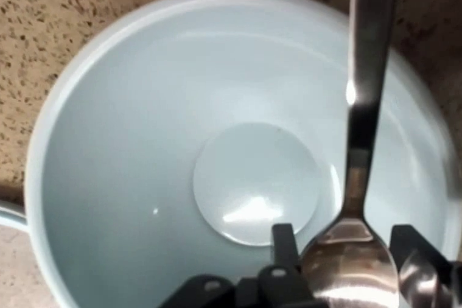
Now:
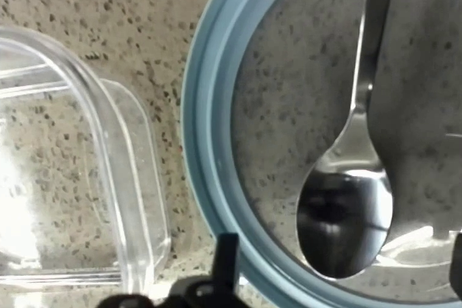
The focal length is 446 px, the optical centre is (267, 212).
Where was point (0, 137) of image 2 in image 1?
out of view
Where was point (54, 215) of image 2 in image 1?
out of view
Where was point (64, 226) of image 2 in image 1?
out of view
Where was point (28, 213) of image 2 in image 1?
out of view
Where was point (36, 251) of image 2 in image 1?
out of view
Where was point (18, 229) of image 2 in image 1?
out of view
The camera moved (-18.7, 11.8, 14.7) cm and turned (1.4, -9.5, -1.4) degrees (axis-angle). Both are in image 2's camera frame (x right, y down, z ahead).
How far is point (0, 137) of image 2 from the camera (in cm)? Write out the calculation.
Same point in image 1: out of view, so can't triangulate
Depth by eye ≈ 23.3 cm
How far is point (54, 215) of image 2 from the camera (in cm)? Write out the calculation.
Same point in image 1: out of view, so can't triangulate
Depth by eye ≈ 23.8 cm
